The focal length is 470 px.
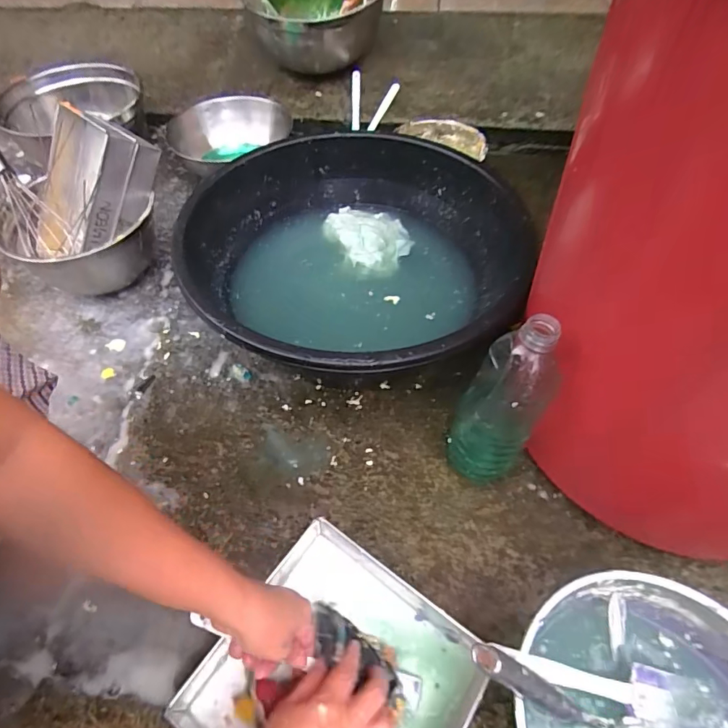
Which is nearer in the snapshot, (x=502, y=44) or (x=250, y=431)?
(x=250, y=431)

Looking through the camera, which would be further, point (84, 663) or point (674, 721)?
point (84, 663)

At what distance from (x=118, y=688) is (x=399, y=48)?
1.18 m

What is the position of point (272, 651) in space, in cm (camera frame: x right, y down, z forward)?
(-7.6, 23.5, 38.2)

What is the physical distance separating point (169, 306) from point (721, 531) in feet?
2.37

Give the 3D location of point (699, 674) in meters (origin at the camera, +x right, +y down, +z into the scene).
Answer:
(0.275, 0.256, 0.412)

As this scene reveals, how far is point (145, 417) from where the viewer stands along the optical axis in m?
0.60

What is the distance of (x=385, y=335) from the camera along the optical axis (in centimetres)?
64.2

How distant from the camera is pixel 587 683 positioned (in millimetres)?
379

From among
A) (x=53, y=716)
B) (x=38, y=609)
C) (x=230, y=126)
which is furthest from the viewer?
(x=230, y=126)

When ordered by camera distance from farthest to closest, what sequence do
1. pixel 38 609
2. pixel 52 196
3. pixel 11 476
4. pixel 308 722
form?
pixel 52 196 → pixel 38 609 → pixel 308 722 → pixel 11 476

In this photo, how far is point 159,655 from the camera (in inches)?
17.95

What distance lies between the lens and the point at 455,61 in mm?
1013

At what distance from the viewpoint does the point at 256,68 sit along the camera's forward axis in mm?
948

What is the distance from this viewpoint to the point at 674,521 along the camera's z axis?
47.5 cm

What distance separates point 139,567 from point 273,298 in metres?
0.43

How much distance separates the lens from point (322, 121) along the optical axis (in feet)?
3.12

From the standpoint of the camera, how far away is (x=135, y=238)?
2.134ft

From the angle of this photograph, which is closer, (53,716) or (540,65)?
(53,716)

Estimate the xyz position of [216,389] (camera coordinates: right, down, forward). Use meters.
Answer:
(-0.205, 0.034, 0.632)

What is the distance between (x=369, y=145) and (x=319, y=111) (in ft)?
1.01

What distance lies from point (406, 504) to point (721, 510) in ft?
0.95

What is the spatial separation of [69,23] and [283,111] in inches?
25.32
